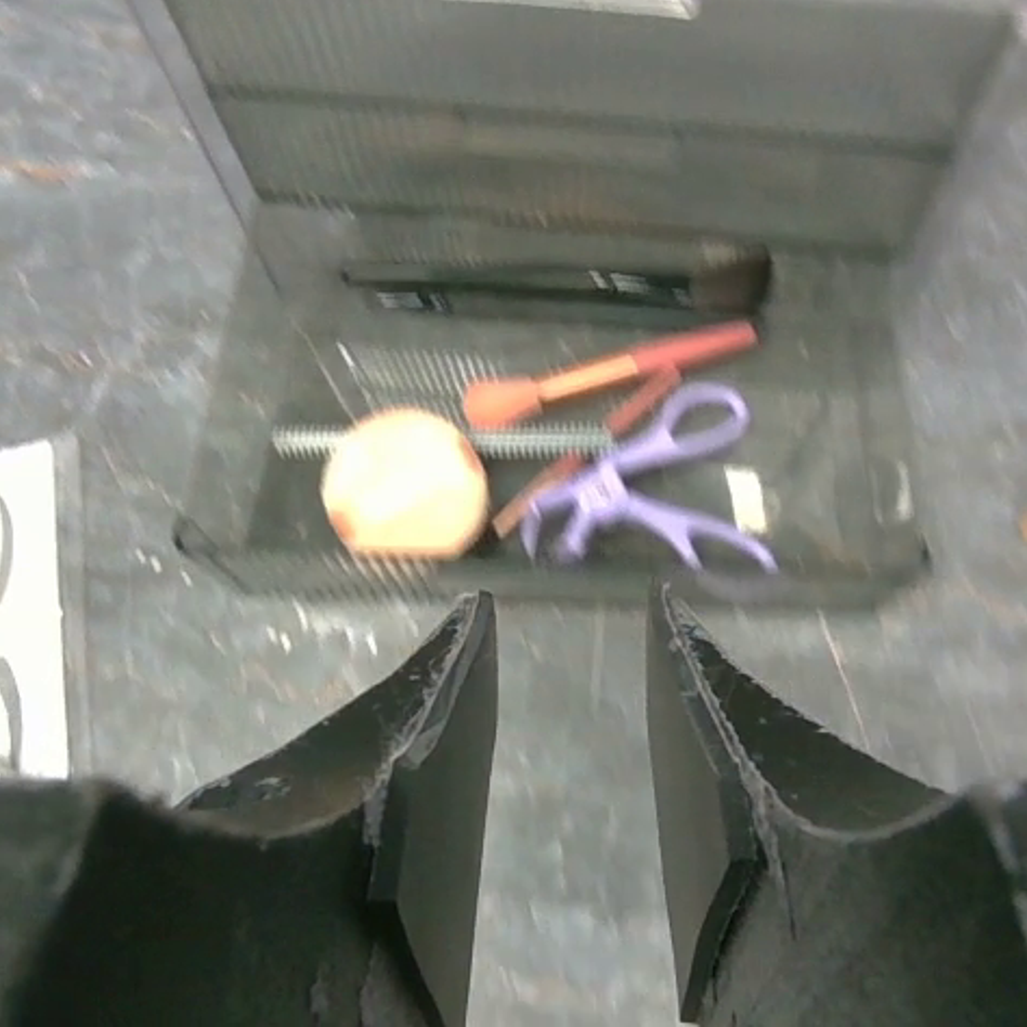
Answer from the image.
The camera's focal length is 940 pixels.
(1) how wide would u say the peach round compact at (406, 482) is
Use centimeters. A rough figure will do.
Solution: It's about 6 centimeters across.
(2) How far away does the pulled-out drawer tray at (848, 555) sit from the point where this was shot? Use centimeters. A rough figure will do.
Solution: 35 centimeters, roughly.
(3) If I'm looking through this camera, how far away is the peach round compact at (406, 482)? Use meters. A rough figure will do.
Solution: 0.33 meters from the camera.
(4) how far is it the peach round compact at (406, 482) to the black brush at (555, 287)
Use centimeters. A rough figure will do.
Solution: I get 11 centimeters.
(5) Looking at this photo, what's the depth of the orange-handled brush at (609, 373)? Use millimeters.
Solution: Approximately 360 millimeters.
